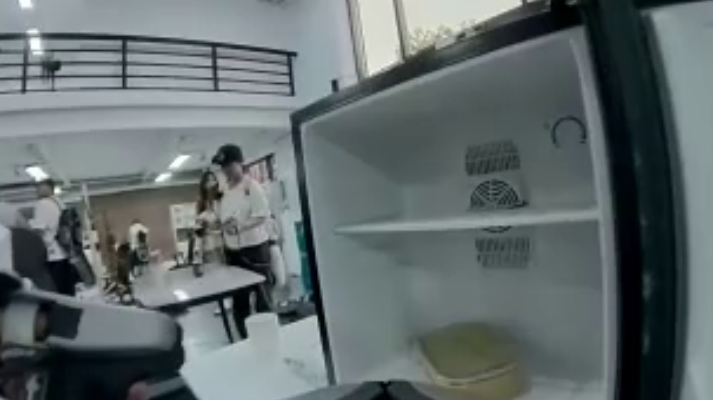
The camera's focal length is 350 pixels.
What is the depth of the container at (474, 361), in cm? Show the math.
Actual size ≈ 12.6 cm
Opposite edges: (424, 362), (521, 362)
Size in the image = 521 - 424 = 97 px
Depth = focal length · actual size / size in the image = 350 · 12.6 / 97 = 45.5 cm
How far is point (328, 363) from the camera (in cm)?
50.7
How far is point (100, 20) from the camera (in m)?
3.470
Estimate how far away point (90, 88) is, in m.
3.554
